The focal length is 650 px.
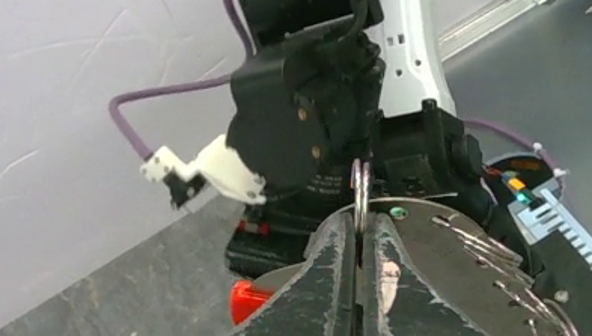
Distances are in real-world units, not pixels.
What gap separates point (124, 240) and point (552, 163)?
576 millimetres

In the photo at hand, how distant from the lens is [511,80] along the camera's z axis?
2.388ft

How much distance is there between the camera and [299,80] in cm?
35.4

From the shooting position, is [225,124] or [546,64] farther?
[225,124]

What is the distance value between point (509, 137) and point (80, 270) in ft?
1.971

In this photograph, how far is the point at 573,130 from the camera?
630 mm

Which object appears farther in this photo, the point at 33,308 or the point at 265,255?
the point at 33,308

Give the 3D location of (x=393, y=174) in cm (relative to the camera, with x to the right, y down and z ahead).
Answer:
(8.0, 0.5, 52.5)

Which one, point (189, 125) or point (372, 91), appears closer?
point (372, 91)

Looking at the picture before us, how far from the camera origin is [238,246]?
432 millimetres

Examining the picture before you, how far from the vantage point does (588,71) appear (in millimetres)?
675

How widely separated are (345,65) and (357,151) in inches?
2.43

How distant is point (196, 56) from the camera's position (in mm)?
795

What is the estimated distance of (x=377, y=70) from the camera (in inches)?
16.36

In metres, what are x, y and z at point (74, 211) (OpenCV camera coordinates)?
(-0.280, 0.055, 0.872)

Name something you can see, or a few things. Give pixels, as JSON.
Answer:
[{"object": "keyring", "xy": [360, 193]}]

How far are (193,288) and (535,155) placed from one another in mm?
405

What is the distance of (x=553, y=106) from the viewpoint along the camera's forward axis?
26.25 inches
